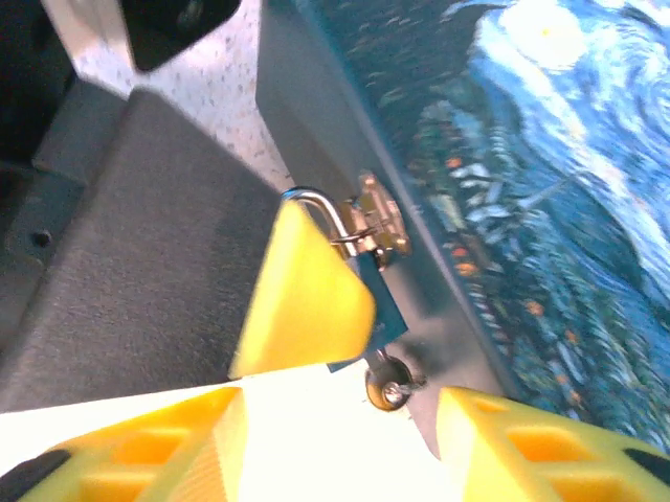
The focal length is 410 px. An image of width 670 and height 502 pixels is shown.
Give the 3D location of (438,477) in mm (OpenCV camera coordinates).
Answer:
(42, 92, 168)

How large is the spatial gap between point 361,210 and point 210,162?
4.2 centimetres

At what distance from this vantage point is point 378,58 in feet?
0.315

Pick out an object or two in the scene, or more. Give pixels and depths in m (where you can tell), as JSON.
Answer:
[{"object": "painted lid", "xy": [544, 158]}, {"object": "key", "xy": [387, 385], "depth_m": 0.106}]

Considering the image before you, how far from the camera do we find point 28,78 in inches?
2.75

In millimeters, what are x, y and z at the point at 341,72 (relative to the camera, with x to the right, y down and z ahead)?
(1, -42, 94)

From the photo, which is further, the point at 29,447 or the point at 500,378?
the point at 29,447

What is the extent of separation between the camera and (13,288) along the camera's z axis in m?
0.071

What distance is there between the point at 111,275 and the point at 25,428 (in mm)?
147

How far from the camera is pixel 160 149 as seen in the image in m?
0.073

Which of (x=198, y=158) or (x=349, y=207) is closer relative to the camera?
(x=198, y=158)

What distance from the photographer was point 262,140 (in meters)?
0.191

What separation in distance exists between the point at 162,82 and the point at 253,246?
158 mm

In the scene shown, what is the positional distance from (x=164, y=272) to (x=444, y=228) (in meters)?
0.056

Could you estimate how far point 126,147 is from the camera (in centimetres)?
7.1

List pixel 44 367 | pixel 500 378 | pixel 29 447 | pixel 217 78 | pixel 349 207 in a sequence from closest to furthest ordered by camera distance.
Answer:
1. pixel 44 367
2. pixel 500 378
3. pixel 349 207
4. pixel 29 447
5. pixel 217 78

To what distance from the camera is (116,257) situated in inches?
2.66

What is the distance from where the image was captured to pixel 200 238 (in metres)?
0.073
